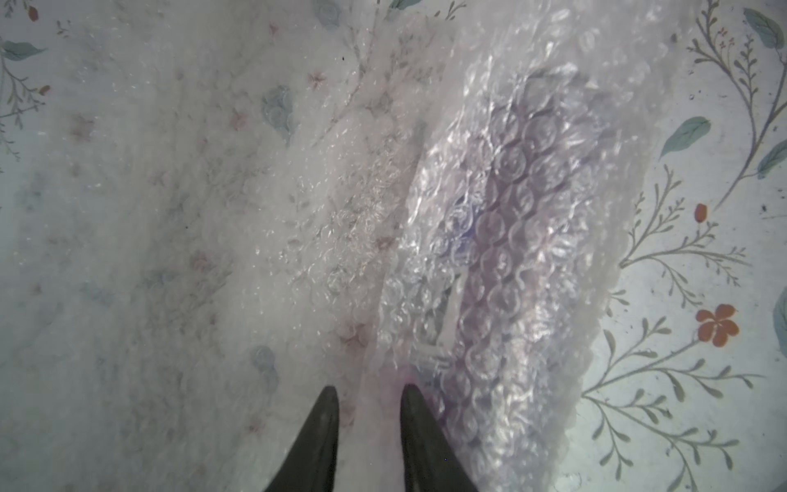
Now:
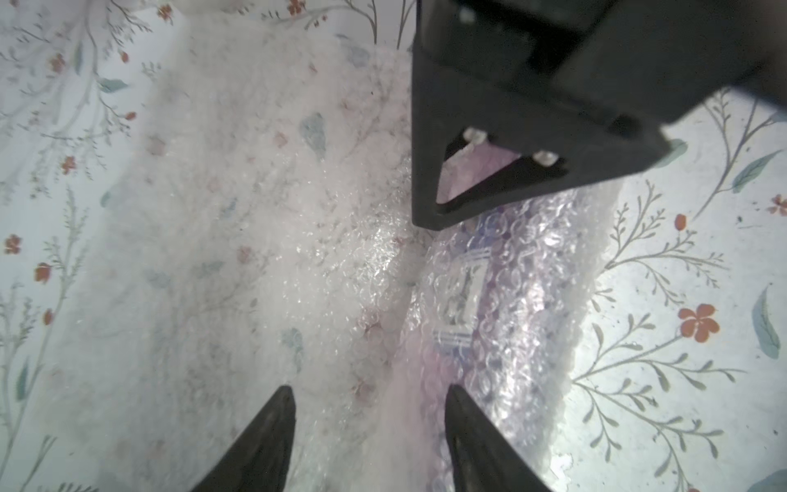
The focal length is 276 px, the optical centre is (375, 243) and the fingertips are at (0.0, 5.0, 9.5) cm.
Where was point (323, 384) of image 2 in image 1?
[293, 408]
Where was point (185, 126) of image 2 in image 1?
[115, 102]
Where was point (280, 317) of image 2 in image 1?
[240, 333]
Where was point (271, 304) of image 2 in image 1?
[229, 318]
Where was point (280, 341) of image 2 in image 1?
[241, 360]
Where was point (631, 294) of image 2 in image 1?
[646, 296]
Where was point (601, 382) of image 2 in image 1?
[612, 394]
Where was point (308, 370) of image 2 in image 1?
[274, 392]
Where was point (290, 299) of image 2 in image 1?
[250, 311]
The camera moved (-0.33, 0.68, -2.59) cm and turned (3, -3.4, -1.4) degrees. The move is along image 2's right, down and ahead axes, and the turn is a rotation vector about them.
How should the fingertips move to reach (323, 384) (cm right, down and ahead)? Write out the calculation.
In image 1: (293, 408)
Lens distortion: small
Without the rotation = (293, 408) rotated by (-3, 3.4, 1.4) degrees = (304, 423)
Shift in y = 423 - 384 = 39 px
Pixels from centre = 423 - 243 = 180 px
Depth = (focal length · move down - pixels from centre · move ahead) / shift = (276 · 0.68 - 180 · (-2.59)) / 39 = (187.68 - (-466.2)) / 39 = 653.88 / 39 = 16.8 cm
Right of the camera ≈ -3.1 cm
Down from the camera ≈ 8.1 cm
From the fingertips = (right, down, depth) - fingertips = (-3.1, 8.1, 16.8) - (0.0, 5.0, 9.5) = (-3.1, 3.1, 7.3) cm
Would the fingertips close on that exact spot? no
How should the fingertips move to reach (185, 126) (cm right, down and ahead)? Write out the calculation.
In image 1: (115, 102)
Lens distortion: small
Without the rotation = (115, 102) rotated by (-3, 3.4, 1.4) degrees = (153, 121)
Shift in x = 153 - 185 = -32 px
Pixels from centre = 153 - 375 = -222 px
Depth = (focal length · move right - pixels from centre · move ahead) / shift = (276 · (-0.33) - (-222) · (-2.59)) / (-32) = (-91.08 - 574.98) / (-32) = -666.06 / (-32) = 20.8 cm
Right of the camera ≈ -14.2 cm
Down from the camera ≈ -8.3 cm
From the fingertips = (right, down, depth) - fingertips = (-14.2, -8.3, 20.8) - (0.0, 5.0, 9.5) = (-14.2, -13.3, 11.3) cm
Would the fingertips close on that exact spot? no
